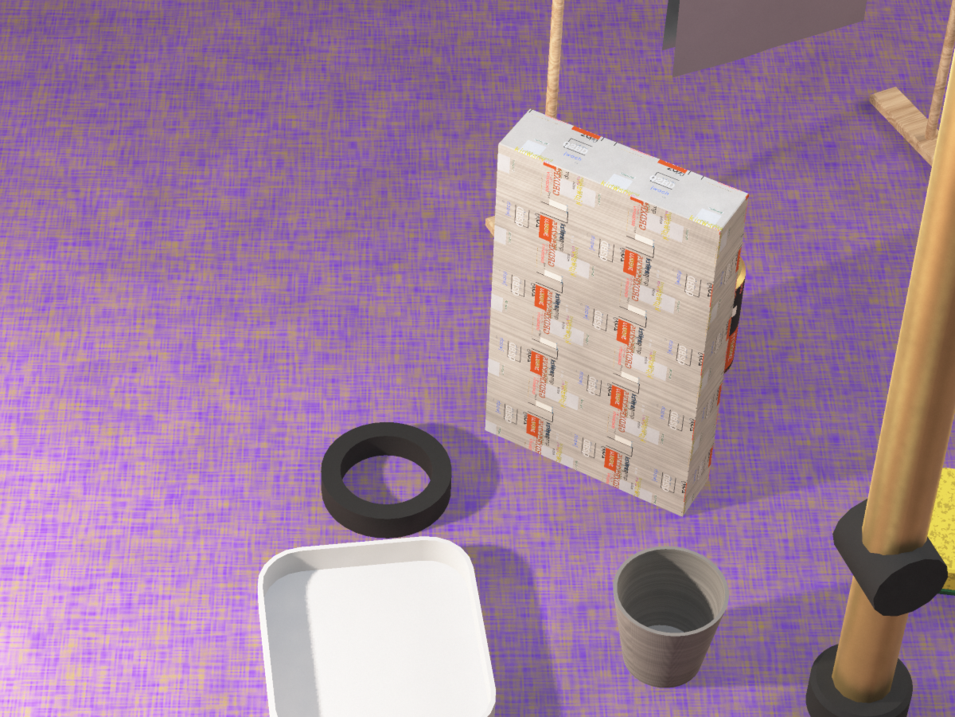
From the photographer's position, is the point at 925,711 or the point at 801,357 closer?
the point at 925,711

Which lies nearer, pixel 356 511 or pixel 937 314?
pixel 937 314

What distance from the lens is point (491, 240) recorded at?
2304 mm

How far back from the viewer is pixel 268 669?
191.5cm

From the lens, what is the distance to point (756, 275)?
2.282 m

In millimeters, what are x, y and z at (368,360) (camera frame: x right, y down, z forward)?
(-95, 2, 2191)

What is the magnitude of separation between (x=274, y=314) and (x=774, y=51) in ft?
2.027

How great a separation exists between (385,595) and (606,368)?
0.829 ft

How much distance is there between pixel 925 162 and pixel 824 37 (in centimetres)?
20.4

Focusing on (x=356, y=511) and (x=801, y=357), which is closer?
(x=356, y=511)

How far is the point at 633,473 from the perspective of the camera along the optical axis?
2.070 meters

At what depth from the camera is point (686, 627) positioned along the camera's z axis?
197.9 centimetres

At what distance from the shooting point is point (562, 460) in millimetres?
2108

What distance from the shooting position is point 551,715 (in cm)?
192.8

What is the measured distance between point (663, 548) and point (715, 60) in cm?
47.1

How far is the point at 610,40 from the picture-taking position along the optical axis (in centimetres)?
251.9

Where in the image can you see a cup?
(668,606)

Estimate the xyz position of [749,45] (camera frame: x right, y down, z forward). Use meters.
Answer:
(0.236, -0.271, 2.183)
